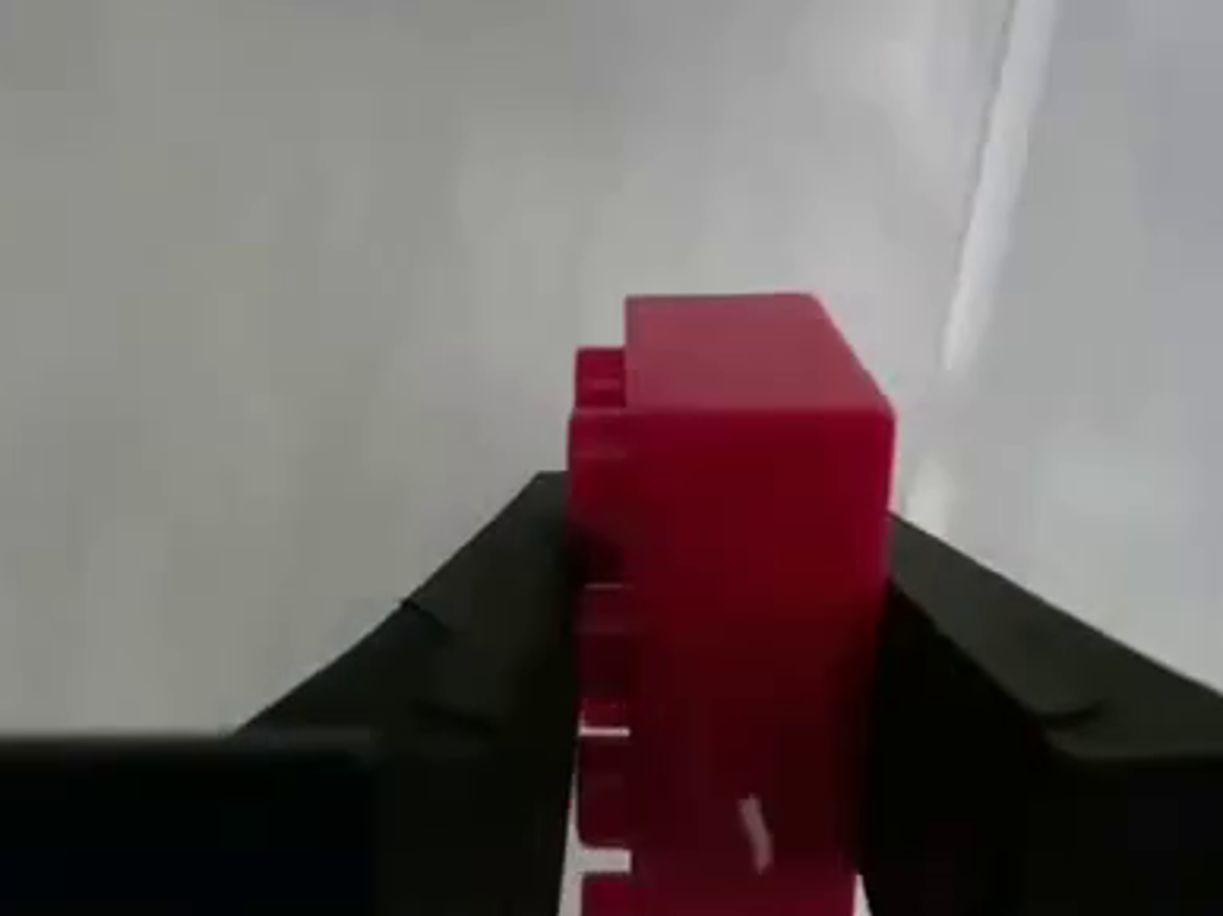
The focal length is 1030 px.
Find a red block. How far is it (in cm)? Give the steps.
Location: (731, 418)
Edge pixels: (614, 609), (876, 609)
Size in the image = 876 - 614 = 262 px
Real size: about 2.0 cm
Distance from the camera = focal length * real size / size in the image = 1030 * 2.0 / 262 = 7.9 cm
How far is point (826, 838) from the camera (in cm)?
8.2
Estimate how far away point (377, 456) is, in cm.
18.6
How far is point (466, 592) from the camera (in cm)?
7.7
